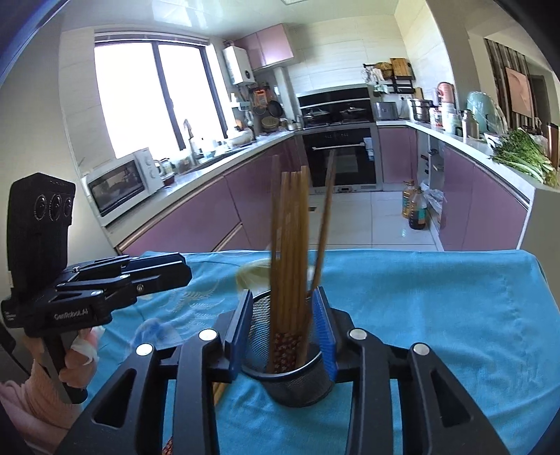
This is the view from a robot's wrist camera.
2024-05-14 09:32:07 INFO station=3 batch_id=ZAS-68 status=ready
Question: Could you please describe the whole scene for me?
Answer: A black gripper is positioned around a dark mesh holder with several long brown sticks standing in it, on a blue-covered surface. A hand is holding another black device at the left. Behind them is a kitchen with purple cabinets, pale counters, an oven and a bright window.

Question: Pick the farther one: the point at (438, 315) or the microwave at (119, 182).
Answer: the microwave

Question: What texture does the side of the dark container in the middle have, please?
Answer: A mesh of small holes

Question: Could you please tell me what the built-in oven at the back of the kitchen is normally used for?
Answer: It is normally used for baking and roasting food.

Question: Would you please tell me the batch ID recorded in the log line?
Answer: ZAS-68

